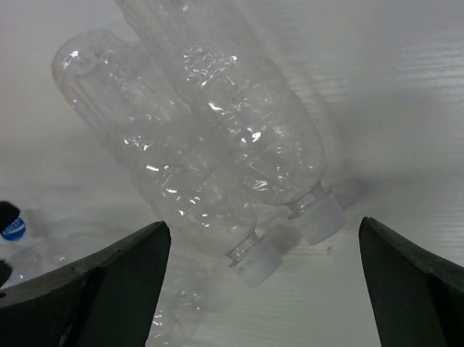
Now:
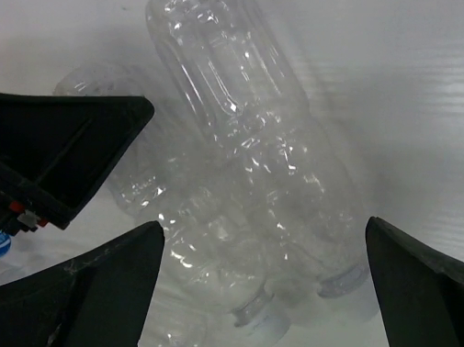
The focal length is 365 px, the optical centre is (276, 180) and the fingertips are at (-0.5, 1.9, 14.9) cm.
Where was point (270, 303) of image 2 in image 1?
[260, 244]
